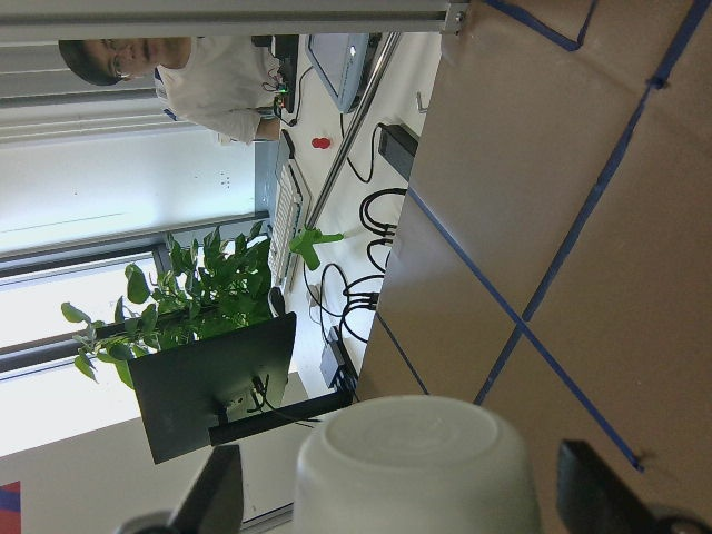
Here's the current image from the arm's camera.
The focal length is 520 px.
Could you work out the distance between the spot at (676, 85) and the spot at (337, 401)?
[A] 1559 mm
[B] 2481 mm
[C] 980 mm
[C] 980 mm
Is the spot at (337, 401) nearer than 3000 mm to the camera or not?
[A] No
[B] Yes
[B] Yes
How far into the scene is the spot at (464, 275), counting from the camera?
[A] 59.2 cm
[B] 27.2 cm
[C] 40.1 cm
[A] 59.2 cm
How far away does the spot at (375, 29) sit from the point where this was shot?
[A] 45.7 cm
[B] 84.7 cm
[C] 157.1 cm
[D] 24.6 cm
[A] 45.7 cm
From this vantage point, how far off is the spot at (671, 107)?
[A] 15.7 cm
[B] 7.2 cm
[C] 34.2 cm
[C] 34.2 cm
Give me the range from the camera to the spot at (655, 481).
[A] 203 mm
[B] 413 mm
[B] 413 mm
